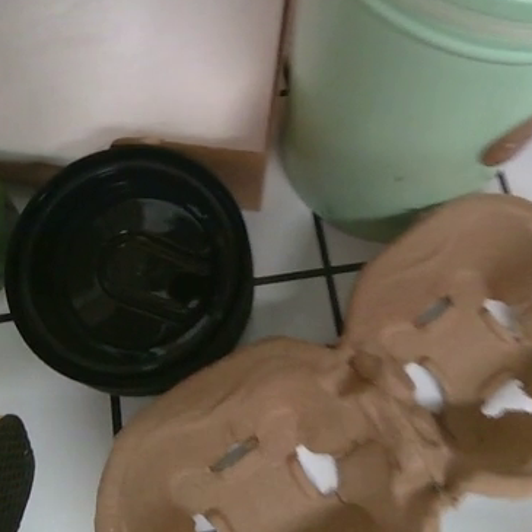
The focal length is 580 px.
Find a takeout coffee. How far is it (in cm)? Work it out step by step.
Pixel: (128, 267)
Opposite edges: (22, 336), (234, 206)
Size in the image = sqrt((234 - 22)^2 + (336 - 206)^2) = 249 px
True size ≈ 9.0 cm
Depth = focal length * true size / size in the image = 580 * 9.0 / 249 = 21.0 cm
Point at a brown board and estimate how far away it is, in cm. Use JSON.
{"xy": [83, 13], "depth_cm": 27.3}
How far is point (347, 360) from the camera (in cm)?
21.5
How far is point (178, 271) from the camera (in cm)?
22.7
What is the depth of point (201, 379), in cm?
20.0
